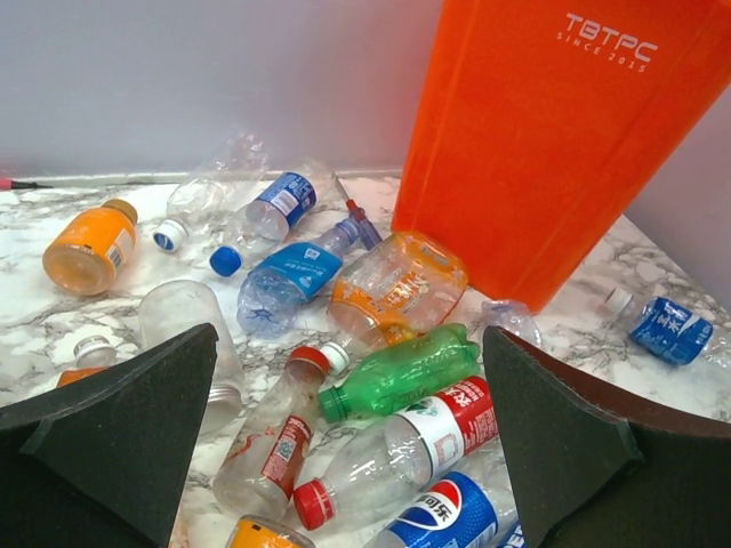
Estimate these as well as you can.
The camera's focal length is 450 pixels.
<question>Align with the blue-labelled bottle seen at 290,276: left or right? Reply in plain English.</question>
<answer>Easy: left.</answer>
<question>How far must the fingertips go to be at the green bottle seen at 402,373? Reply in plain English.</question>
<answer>Approximately 27.5 cm.</answer>
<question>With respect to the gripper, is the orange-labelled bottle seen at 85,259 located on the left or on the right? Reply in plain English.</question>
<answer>Left, I think.</answer>
